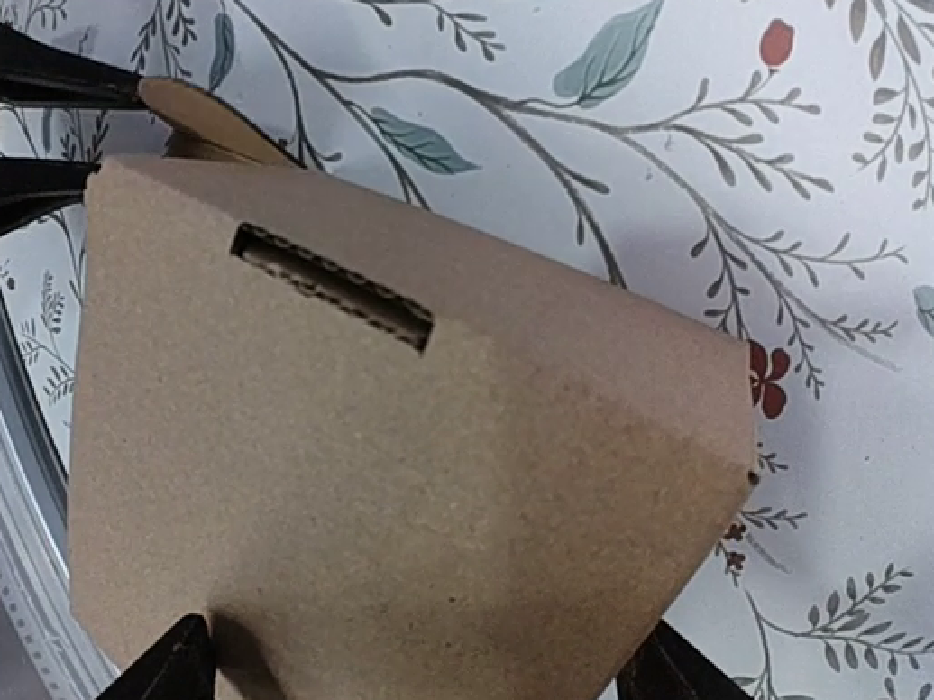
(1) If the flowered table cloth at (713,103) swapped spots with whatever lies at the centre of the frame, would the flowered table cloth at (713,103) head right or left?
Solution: left
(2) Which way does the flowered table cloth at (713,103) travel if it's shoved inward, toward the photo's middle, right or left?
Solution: left
